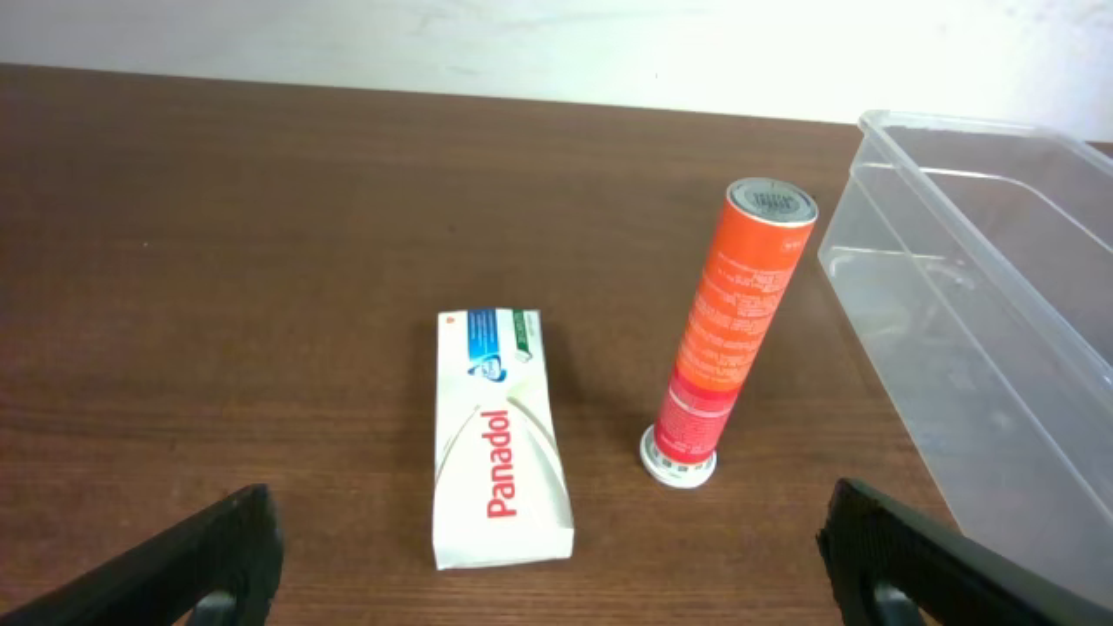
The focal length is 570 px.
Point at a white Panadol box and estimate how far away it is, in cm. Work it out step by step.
Pixel: (499, 492)
Edge pixels: (437, 439), (553, 439)
Apparent size = 553 − 437 = 116 px
Physical size ≈ 4.7 cm
Depth = focal length × physical size ÷ apparent size = 570 × 4.7 ÷ 116 = 23.1 cm
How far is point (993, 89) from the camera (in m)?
0.571
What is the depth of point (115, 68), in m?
0.532
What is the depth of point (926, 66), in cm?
55.3
